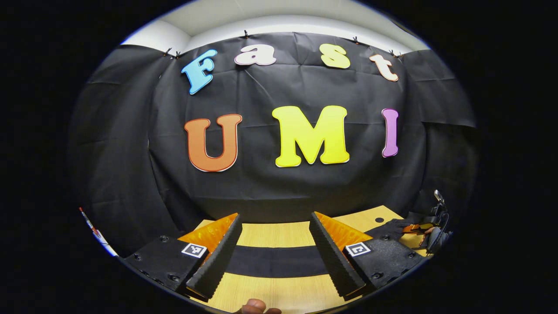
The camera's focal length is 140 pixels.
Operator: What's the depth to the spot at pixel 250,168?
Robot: Somewhere near 606 millimetres.
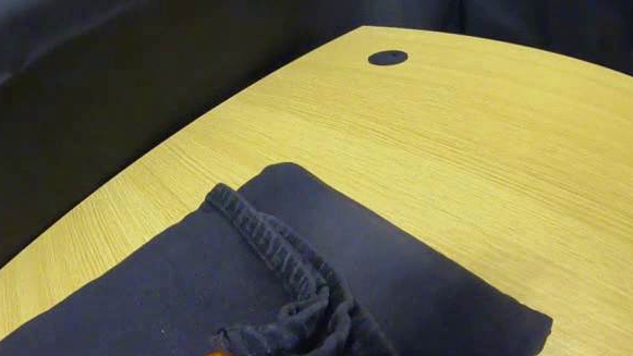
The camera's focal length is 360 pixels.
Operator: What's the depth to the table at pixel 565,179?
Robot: Somewhere near 221 millimetres.
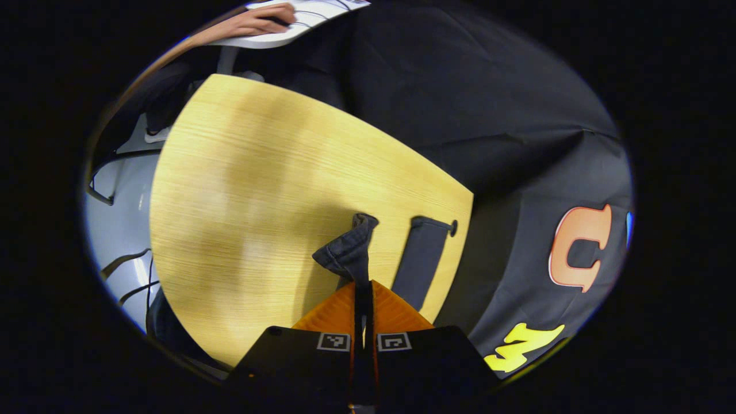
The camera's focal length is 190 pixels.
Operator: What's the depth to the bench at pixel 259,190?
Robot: Somewhere near 177 millimetres.
